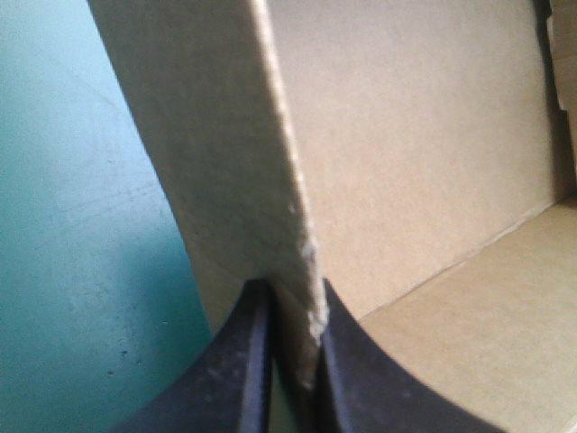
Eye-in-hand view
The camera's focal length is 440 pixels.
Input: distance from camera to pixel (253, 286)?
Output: about 10.9 centimetres
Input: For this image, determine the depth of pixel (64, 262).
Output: about 29.3 centimetres
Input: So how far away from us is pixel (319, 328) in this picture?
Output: about 9.0 centimetres
